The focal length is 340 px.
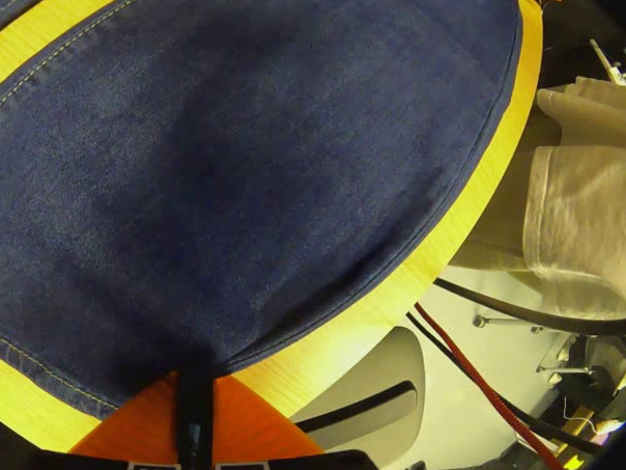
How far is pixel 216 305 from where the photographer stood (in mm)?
132

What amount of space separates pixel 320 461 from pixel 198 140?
0.443 feet

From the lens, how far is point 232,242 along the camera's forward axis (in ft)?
0.44

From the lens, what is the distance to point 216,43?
126 mm

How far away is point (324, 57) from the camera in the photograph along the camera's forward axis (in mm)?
146

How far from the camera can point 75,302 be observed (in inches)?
4.22

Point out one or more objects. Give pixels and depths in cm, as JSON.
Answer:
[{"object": "dark blue denim jeans", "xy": [198, 171], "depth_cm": 12.6}]

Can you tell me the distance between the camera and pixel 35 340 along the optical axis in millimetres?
99

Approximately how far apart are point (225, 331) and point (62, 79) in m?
0.15

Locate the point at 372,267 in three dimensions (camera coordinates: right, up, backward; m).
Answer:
(0.029, -0.017, -0.156)

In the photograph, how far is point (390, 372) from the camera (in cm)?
49.7

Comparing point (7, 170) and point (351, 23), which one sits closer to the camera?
point (7, 170)

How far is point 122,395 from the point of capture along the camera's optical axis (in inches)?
4.51

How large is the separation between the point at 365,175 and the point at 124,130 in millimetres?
110

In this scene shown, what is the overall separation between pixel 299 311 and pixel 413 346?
45.8 centimetres

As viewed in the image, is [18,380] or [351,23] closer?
[18,380]

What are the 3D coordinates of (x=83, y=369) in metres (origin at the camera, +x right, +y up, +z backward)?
(-0.095, -0.069, -0.108)
